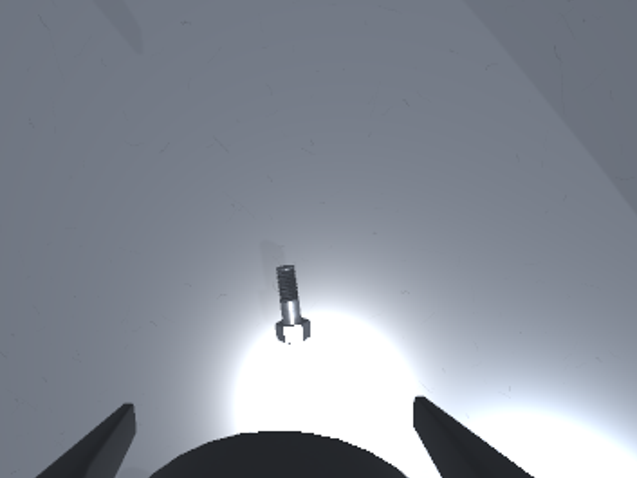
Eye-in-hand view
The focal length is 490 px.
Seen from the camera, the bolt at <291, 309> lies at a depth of 240 millimeters.
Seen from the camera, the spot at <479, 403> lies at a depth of 268 millimeters.
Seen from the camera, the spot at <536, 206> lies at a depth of 257 millimeters.
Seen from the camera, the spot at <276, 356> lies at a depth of 256 millimeters.
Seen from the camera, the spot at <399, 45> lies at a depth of 244 millimeters.
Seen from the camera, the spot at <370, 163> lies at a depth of 248 millimeters.
